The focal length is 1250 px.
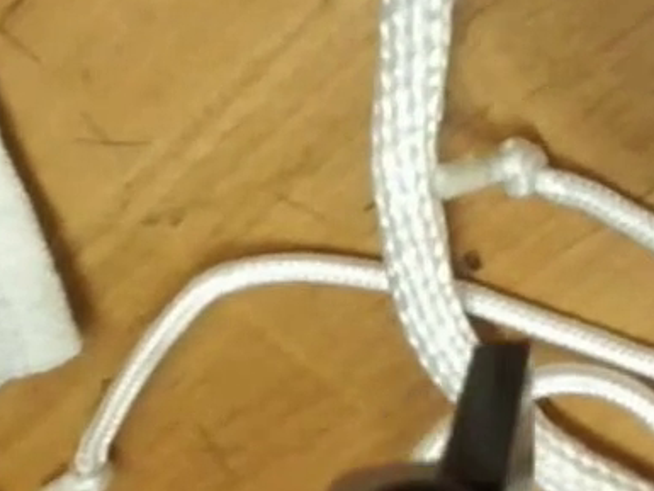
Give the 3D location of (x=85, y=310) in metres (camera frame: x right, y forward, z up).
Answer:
(-0.054, 0.312, -0.015)

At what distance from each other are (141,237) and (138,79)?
0.132 ft

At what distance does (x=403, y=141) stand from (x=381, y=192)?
0.01m

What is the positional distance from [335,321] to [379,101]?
6.7 cm

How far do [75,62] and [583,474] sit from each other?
5.58 inches

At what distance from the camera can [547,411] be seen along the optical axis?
294mm

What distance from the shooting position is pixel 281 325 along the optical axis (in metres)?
0.30

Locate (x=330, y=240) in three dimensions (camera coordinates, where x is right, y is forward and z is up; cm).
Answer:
(0.1, 28.3, 0.1)

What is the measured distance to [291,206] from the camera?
0.918ft

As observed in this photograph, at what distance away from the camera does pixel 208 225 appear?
28.9 cm

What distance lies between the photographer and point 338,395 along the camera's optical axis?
0.31 metres

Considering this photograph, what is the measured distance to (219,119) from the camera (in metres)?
0.27

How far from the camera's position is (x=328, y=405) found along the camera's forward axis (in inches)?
12.25

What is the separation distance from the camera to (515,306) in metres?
0.27

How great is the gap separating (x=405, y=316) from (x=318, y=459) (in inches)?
2.64

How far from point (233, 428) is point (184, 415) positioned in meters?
0.01

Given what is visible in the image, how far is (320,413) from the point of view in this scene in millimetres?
313

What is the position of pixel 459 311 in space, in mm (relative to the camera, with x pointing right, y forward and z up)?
(28, 271, -14)
